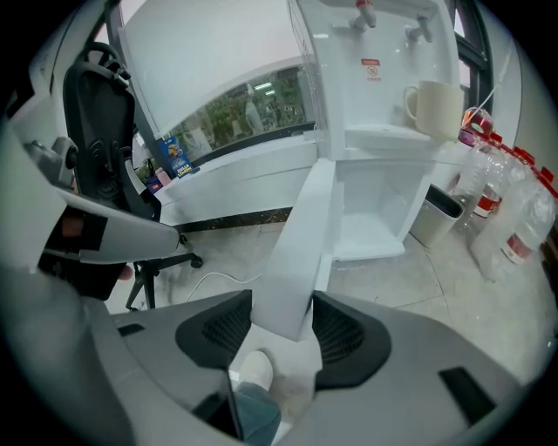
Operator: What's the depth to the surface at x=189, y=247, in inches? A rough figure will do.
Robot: 33 inches
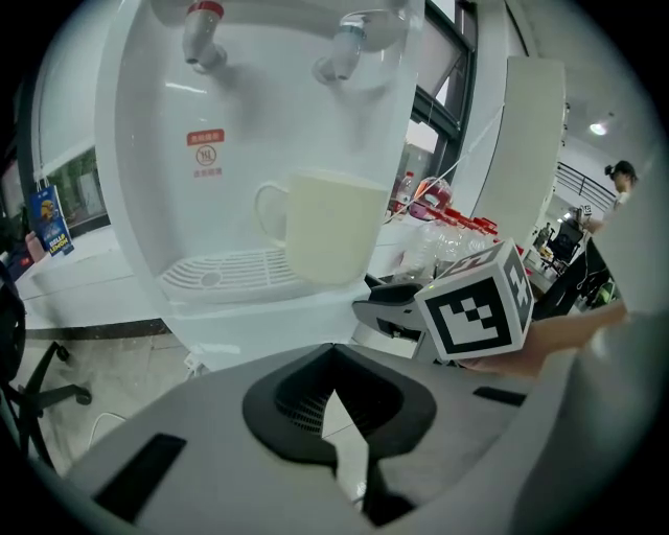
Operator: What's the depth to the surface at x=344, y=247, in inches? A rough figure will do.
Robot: 5 inches
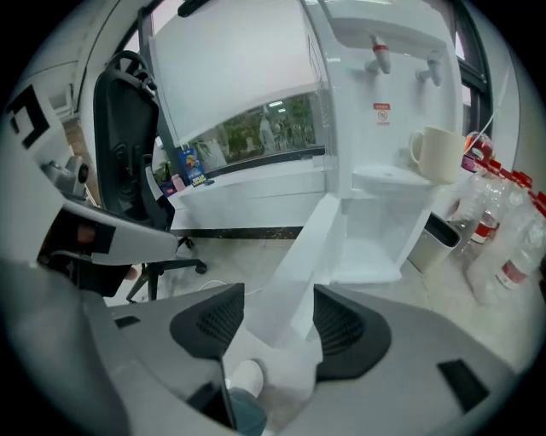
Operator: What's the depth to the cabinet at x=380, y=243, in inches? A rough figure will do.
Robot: 19 inches
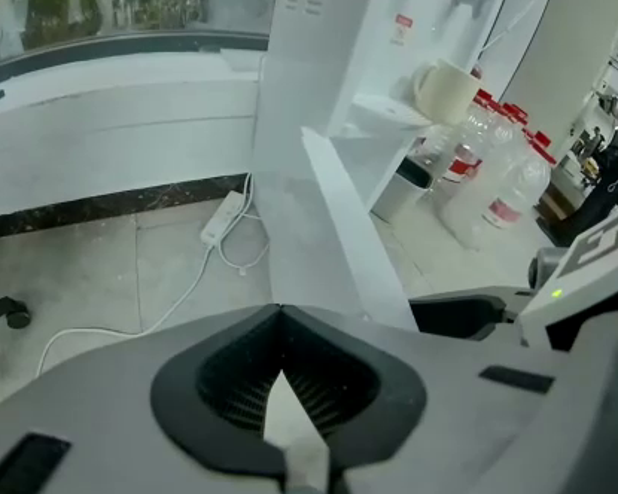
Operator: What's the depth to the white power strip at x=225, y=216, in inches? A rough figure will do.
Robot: 24 inches
